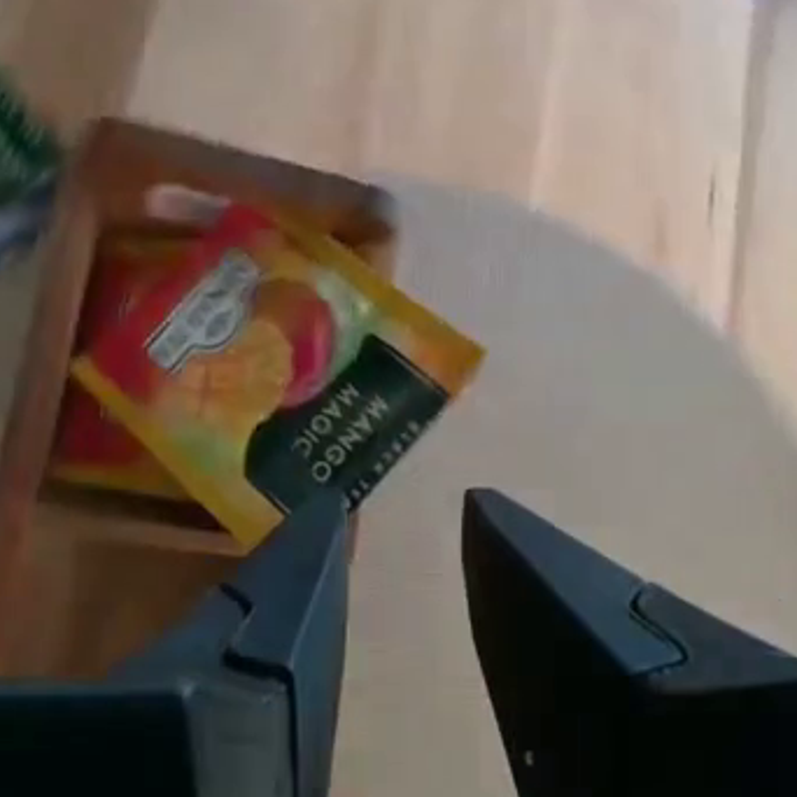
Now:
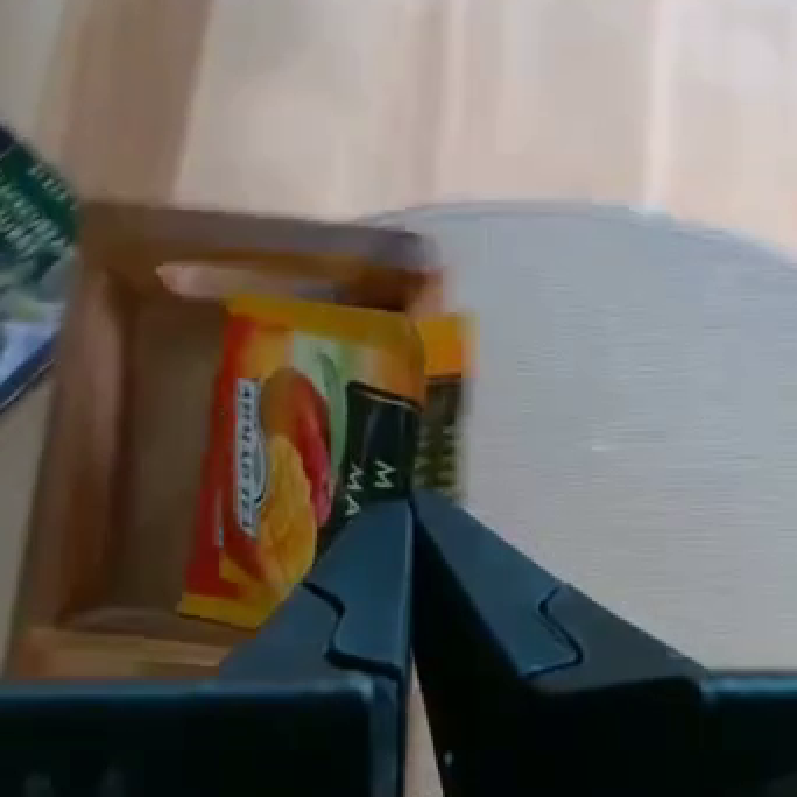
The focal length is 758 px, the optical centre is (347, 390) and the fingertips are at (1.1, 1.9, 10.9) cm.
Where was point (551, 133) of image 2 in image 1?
[461, 127]
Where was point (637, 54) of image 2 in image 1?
[533, 72]
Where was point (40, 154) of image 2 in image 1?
out of view
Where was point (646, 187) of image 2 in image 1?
[533, 185]
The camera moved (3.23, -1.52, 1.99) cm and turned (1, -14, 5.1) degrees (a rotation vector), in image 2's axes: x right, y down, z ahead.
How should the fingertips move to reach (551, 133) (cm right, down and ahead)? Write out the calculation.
Same point in image 1: (461, 127)
Lens distortion: small
Without the rotation = (461, 127) rotated by (-1, 14, -5.1) degrees = (634, 107)
Disparity in x = 634 − 551 = 83 px
Pixels from centre = 634 − 347 = 287 px
Depth = (focal length × move right − pixels from centre × move ahead) / disparity = (758 × 3.23 − 287 × 1.99) / 83 = (2448.34 − 571.13) / 83 = 1877.21 / 83 = 22.6 cm
Right of the camera = (x − centre x) × depth / focal length = (551 − 347) × 22.6 / 758 = 6.1 cm
Down from the camera = (y − centre y) × depth / focal length = (133 − 390) × 22.6 / 758 = -7.7 cm
From the fingertips = (right, down, depth) − fingertips = (6.1, -7.7, 22.6) − (1.1, 1.9, 10.9) = (5.0, -9.6, 11.7) cm
Between the fingers? no
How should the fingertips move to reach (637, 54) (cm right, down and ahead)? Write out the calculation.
Same point in image 1: (533, 72)
Lens distortion: small
Without the rotation = (533, 72) rotated by (-1, 14, -5.1) degrees = (711, 34)
Disparity in x = 711 − 637 = 74 px
Pixels from centre = 711 − 347 = 364 px
Depth = (focal length × move right − pixels from centre × move ahead) / disparity = (758 × 3.23 − 364 × 1.99) / 74 = (2448.34 − 724.36) / 74 = 1723.98 / 74 = 23.3 cm
Right of the camera = (x − centre x) × depth / focal length = (637 − 347) × 23.3 / 758 = 8.9 cm
Down from the camera = (y − centre y) × depth / focal length = (54 − 390) × 23.3 / 758 = -10.3 cm
From the fingertips = (right, down, depth) − fingertips = (8.9, -10.3, 23.3) − (1.1, 1.9, 10.9) = (7.8, -12.2, 12.4) cm
Between the fingers? no
